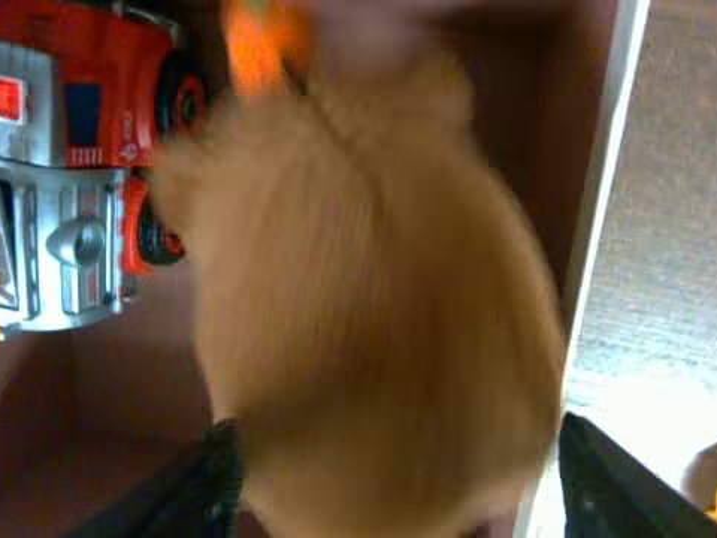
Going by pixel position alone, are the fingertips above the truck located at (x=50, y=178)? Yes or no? no
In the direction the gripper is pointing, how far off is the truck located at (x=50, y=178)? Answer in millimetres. 56
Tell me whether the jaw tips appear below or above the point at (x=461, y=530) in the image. above
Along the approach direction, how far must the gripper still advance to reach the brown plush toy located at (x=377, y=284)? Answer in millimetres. 18
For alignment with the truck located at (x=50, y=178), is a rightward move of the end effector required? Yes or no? no
